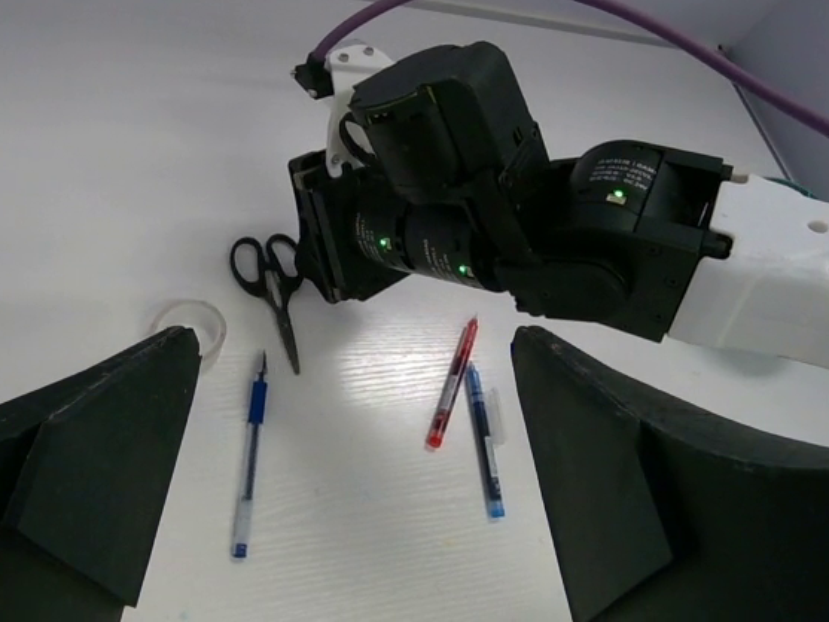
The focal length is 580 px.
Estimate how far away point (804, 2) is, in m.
0.788
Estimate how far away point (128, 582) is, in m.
0.109
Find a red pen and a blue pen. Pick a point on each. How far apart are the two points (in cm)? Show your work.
Red pen: at (447, 402), depth ≈ 44.5 cm
Blue pen: at (479, 414), depth ≈ 45.0 cm
Gap across the image ≈ 2.8 cm
Depth gap = 45.0 - 44.5 = 0.5 cm
Straight-line distance = √(gap across the image² + depth gap²) = √(2.8² + 0.5²) = 2.8 cm
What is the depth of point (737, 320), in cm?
23.0
